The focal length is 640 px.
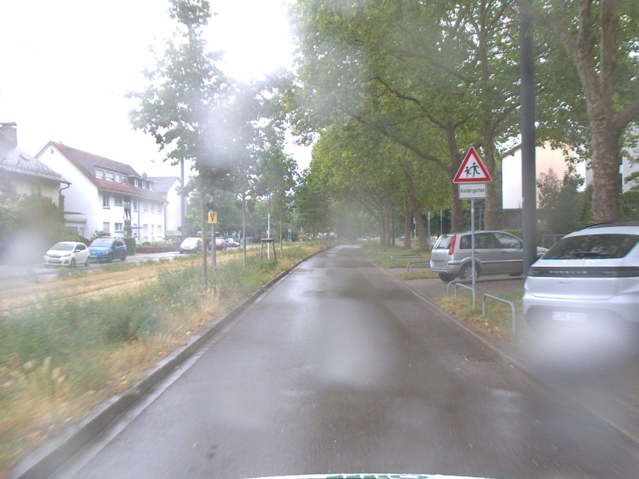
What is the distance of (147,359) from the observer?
730cm

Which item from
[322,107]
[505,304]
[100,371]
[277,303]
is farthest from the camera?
[322,107]

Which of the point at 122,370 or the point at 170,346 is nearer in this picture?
the point at 122,370

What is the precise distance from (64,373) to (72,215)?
65.1 metres

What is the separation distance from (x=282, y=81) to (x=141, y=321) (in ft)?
23.0

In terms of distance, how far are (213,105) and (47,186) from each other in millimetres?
45358

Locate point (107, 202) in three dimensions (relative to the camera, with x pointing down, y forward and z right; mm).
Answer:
(-3761, 68973, -22382)

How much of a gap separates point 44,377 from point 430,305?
33.1ft

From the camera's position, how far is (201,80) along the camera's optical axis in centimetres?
1494

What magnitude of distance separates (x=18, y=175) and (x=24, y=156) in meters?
5.36

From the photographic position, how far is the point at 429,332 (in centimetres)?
1079

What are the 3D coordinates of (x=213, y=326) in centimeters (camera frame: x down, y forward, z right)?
(133, 1040, -170)

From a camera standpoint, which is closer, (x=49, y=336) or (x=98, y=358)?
(x=98, y=358)

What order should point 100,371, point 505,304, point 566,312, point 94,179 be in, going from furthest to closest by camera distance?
1. point 94,179
2. point 505,304
3. point 566,312
4. point 100,371

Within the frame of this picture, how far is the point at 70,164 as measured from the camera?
6663cm

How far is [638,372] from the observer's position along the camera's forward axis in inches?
277

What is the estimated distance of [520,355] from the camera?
8454mm

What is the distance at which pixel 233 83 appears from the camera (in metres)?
14.4

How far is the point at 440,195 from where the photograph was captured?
550 inches

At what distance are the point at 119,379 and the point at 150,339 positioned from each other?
6.46 ft

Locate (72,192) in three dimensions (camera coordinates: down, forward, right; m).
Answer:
(-4.55, 66.61, -25.10)

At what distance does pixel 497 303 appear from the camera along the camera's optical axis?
13130 mm

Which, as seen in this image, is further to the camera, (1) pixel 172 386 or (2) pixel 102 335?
(2) pixel 102 335
